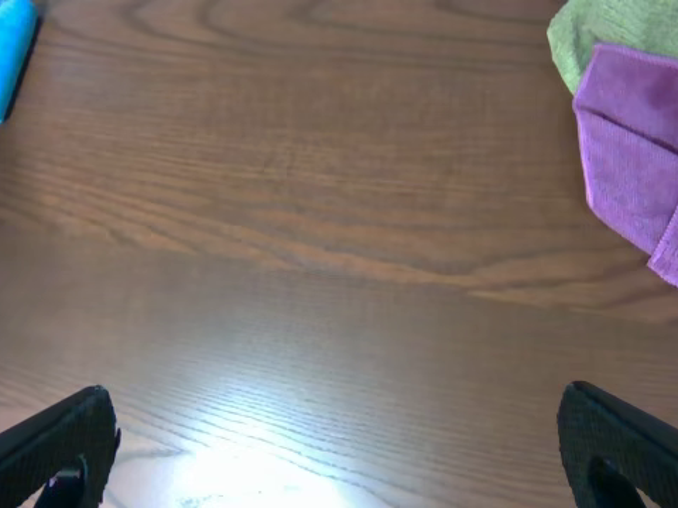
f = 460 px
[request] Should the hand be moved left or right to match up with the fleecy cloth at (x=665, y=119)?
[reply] right
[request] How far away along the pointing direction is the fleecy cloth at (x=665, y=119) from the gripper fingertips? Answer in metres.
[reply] 0.273
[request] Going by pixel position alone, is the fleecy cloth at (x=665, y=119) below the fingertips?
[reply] no
